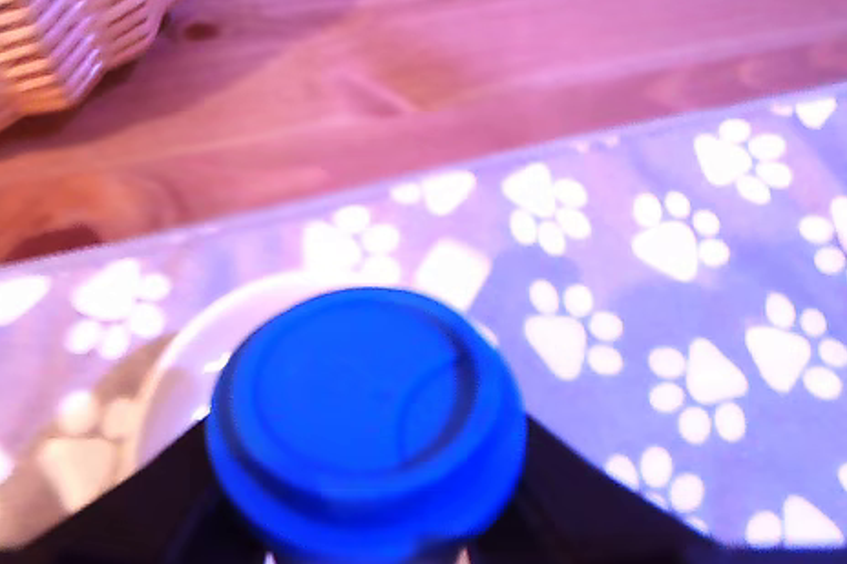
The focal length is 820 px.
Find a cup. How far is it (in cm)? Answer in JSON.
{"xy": [364, 428], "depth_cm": 8.5}
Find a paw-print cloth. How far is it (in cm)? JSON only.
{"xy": [683, 282], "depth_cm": 26.8}
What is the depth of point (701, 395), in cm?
25.2
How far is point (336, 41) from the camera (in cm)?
30.7
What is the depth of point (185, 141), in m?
0.283
